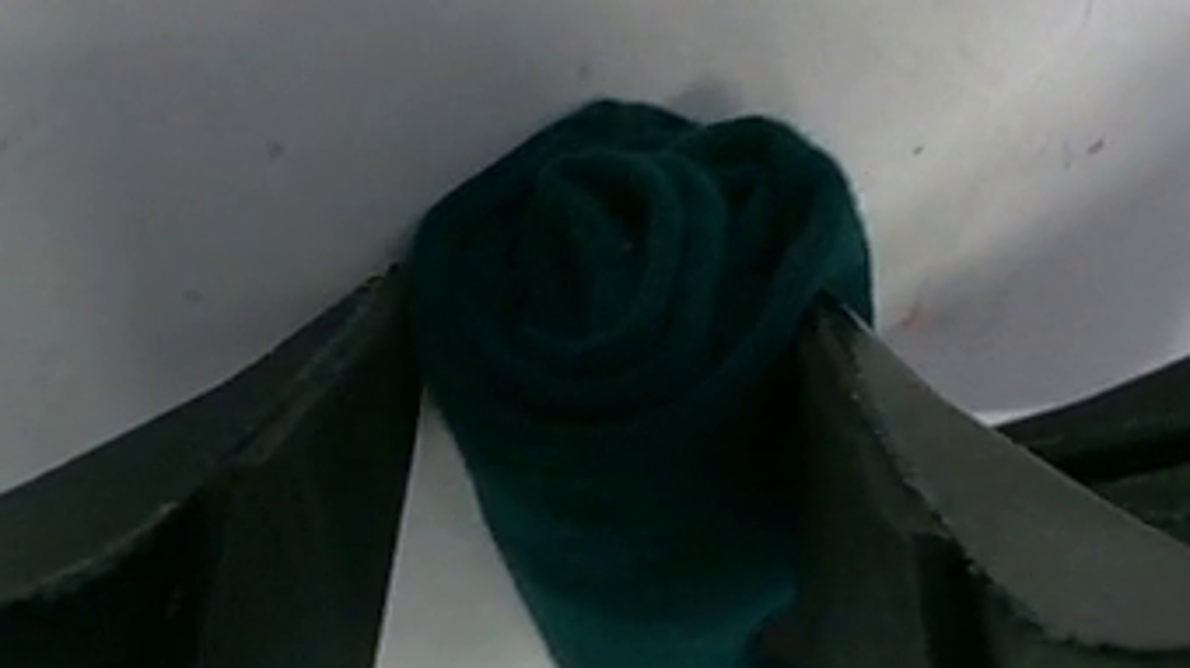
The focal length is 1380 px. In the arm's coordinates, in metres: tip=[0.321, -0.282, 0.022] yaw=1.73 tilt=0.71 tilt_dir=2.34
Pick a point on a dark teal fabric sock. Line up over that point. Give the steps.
Dark teal fabric sock: at (617, 285)
Spot straight below the gripper: (591, 308)
Gap right in the picture ≈ 0.000 m
Gap up in the picture ≈ 0.006 m
Picture right, in the arm's axes = (cos(yaw), sin(yaw)) = (cos(1.73), sin(1.73)) = (-0.159, 0.987)
Picture up, in the arm's axes = (-sin(yaw), cos(yaw)) = (-0.987, -0.159)
Move = gap right × picture right + gap up × picture up = 0.000 × (-0.159, 0.987) + 0.006 × (-0.987, -0.159) = (-0.006, -0.001) m
Target = tip + move = (0.321, -0.282) + (-0.006, -0.001) = (0.315, -0.283) m
Length of the move = √((-0.006)² + (-0.001)²) = 0.006 m
Lined up before the move (within 0.02 m)? 0.006 < 0.02, so yes
